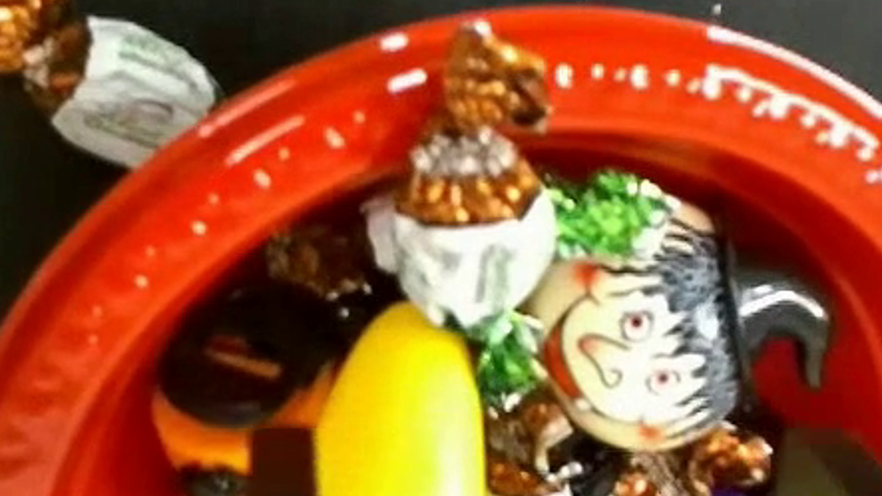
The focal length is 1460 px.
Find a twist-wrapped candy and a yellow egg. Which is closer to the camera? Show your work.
Twist-wrapped candy: pixel (122, 86), depth ≈ 22.0 cm
Yellow egg: pixel (397, 441), depth ≈ 19.8 cm
Depths: 19.8 < 22.0
Closer: yellow egg
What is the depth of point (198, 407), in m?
0.211
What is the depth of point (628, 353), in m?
0.207
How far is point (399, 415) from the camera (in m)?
0.199
